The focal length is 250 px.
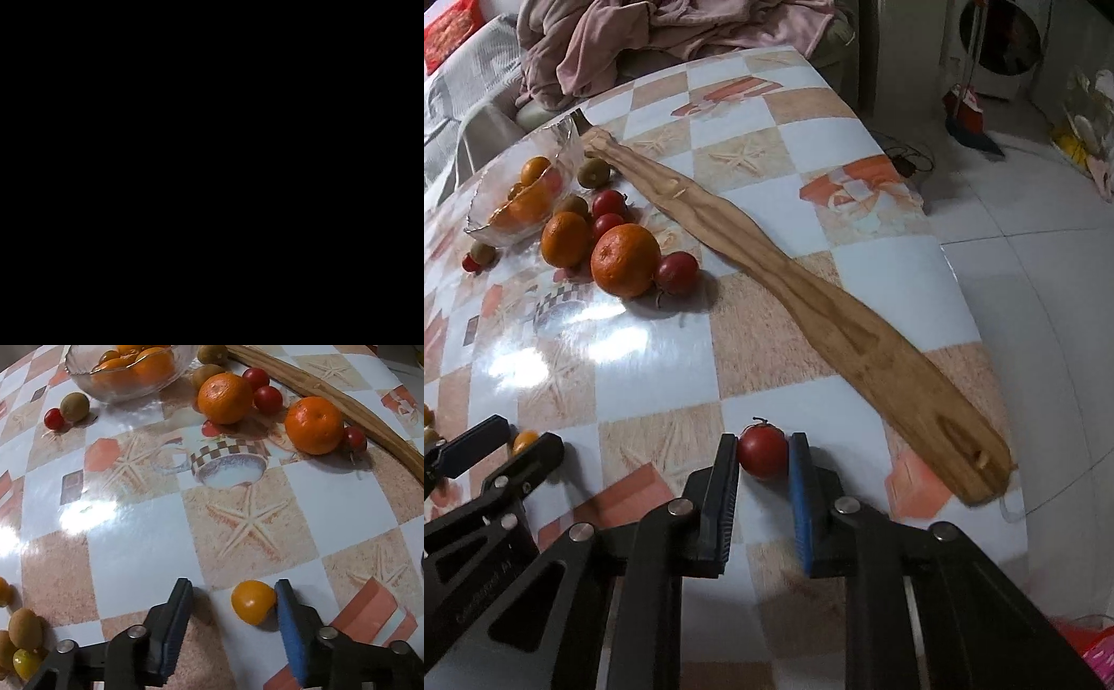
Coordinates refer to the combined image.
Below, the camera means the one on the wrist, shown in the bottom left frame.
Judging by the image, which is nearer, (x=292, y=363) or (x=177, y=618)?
(x=177, y=618)

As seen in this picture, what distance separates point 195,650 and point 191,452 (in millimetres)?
121

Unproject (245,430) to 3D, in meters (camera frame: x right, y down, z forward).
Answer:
(0.023, -0.062, 0.165)

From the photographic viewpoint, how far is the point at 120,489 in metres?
0.153

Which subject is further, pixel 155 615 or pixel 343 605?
pixel 343 605

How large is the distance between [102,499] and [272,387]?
0.141 m

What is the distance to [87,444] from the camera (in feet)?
0.562

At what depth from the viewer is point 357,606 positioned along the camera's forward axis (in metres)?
0.116

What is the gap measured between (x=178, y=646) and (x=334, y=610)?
0.087m

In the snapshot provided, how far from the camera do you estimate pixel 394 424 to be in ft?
0.528

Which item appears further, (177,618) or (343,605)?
(343,605)

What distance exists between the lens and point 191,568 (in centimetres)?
13.2

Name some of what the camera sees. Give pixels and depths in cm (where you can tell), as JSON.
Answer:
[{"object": "glass bowl", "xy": [135, 356]}, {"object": "small yellow tomato", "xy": [253, 601], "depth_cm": 10.8}]

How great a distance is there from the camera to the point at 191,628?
120 mm

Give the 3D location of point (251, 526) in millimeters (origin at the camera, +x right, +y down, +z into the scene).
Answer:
(23, 5, 138)

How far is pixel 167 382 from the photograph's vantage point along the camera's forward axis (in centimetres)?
17.1

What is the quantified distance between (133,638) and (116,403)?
7.37 inches

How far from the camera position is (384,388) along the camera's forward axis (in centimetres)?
17.8
